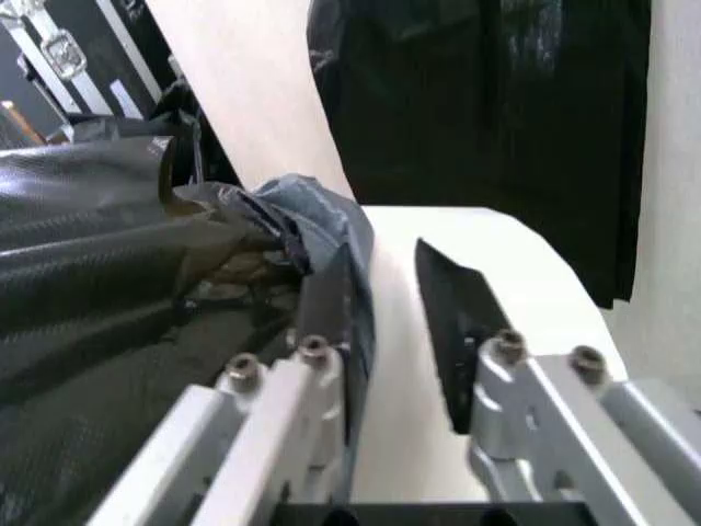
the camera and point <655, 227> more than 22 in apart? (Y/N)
N.

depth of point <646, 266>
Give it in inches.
13.4 in.

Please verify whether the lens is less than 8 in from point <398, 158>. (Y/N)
N.

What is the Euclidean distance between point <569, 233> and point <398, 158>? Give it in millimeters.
187 mm.

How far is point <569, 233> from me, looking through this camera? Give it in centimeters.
33.4 cm.

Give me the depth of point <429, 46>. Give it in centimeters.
32.7 cm.

